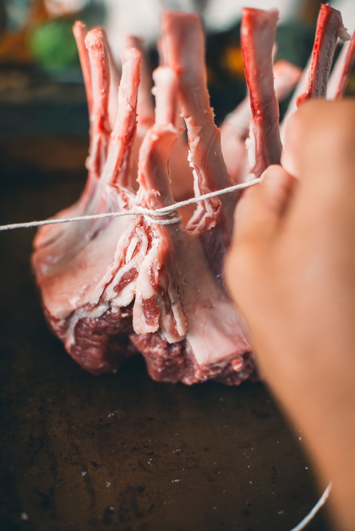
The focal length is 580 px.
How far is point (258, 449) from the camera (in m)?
0.280
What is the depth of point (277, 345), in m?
0.223
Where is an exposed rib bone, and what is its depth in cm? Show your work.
Pixel: (261, 87)
Edge pixels: (256, 9), (259, 175)
Size in the image = √((259 − 256)² + (175 − 9)²) = 166 px
True size ≈ 7.5 cm
Distance from the camera = focal length × true size / size in the image = 580 × 7.5 / 166 = 26.2 cm
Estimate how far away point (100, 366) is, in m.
0.312
